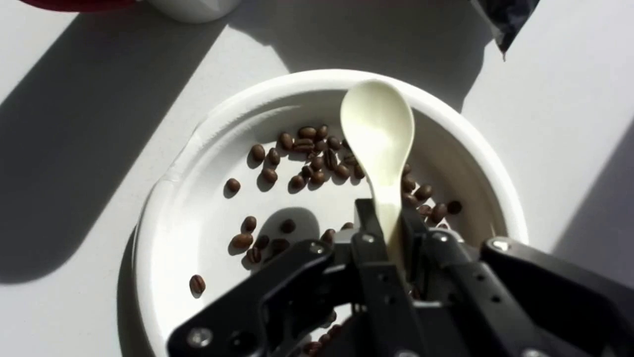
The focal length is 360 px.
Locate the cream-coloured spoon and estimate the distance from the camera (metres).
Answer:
(384,160), 0.166 metres

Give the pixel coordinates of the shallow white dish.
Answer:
(160,232)

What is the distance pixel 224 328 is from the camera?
0.285ft

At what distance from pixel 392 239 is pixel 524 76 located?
160mm

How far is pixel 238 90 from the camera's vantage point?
0.722ft

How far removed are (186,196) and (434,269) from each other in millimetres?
145

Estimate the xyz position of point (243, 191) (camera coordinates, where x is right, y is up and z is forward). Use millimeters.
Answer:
(-46, -6, 217)

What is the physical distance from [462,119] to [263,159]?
0.382ft

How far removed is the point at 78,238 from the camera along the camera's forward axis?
210mm

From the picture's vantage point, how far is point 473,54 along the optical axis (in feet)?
0.759

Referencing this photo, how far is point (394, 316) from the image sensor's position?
0.082m

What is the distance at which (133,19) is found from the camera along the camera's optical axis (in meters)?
0.219

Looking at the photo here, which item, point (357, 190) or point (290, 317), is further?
point (357, 190)

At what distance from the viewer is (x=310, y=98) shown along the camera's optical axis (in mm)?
199

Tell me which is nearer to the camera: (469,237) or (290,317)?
(290,317)

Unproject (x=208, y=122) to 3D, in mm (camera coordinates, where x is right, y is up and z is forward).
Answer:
(-59, 31, 192)

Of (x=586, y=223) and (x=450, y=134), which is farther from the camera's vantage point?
(x=586, y=223)

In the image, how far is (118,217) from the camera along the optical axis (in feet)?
0.696
